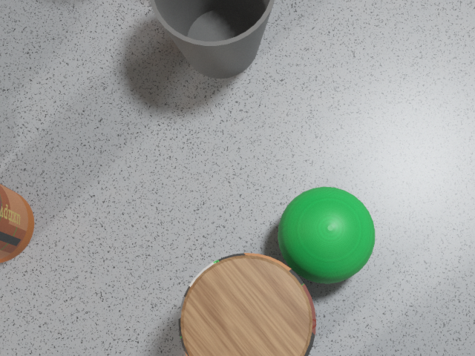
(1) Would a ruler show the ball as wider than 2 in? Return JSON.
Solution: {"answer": true}
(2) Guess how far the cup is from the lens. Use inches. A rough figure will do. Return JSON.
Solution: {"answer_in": 22}
